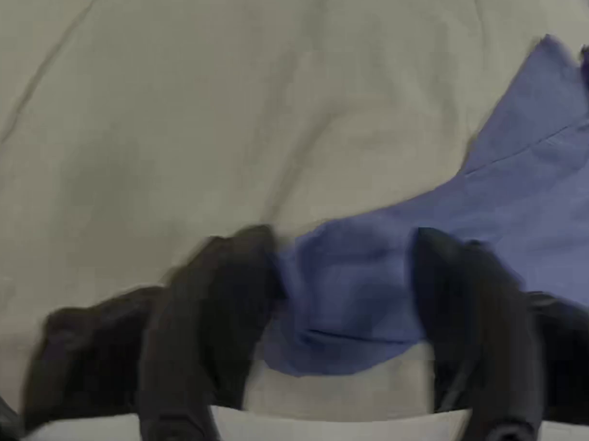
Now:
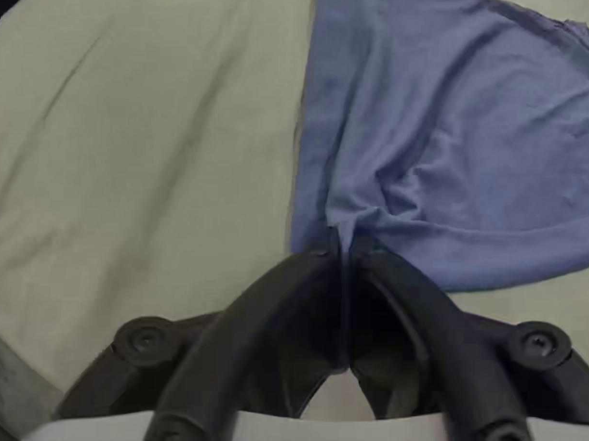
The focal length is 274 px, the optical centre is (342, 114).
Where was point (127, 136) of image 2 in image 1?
[125, 204]
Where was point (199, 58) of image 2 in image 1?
[248, 78]
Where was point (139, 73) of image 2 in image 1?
[148, 80]
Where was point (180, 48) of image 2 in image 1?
[218, 48]
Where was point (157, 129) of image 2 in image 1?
[174, 207]
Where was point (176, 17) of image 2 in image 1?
out of view
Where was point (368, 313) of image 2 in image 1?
on the gripper
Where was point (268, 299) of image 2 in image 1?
on the gripper
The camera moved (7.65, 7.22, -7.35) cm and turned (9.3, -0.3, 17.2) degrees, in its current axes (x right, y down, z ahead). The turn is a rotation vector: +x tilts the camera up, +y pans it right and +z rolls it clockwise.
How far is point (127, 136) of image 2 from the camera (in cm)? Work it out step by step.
In image 1: (125, 204)
Lens distortion: too large to triangulate
Depth ≈ 16.6 cm
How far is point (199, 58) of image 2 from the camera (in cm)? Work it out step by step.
In image 1: (248, 78)
Lens distortion: too large to triangulate
Depth ≈ 22.7 cm
